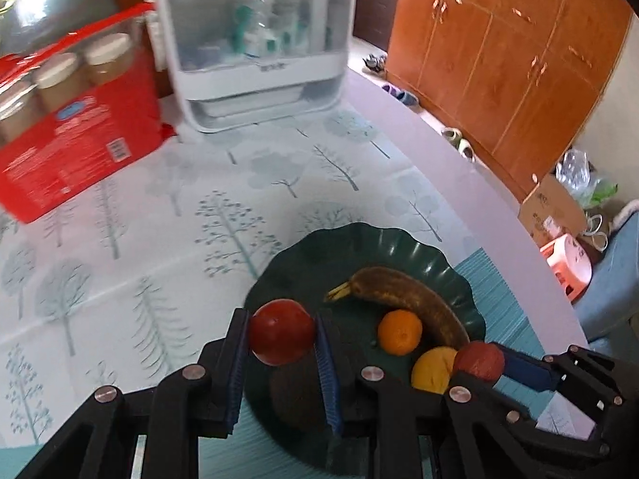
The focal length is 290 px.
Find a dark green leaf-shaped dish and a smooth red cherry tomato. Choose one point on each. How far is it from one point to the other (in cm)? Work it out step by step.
Dark green leaf-shaped dish: at (283, 397), depth ≈ 18.9 cm
Smooth red cherry tomato: at (280, 330), depth ≈ 10.9 cm
Gap across the image ≈ 7.6 cm
Depth gap = 18.9 − 10.9 = 8.0 cm
Total distance = √(gap across the image² + depth gap²) = √(7.6² + 8.0²) = 11.0 cm
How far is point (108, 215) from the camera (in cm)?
33.7
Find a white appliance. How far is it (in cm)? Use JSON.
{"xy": [256, 2], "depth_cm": 26.9}
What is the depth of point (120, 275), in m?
0.29
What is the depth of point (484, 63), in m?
1.09
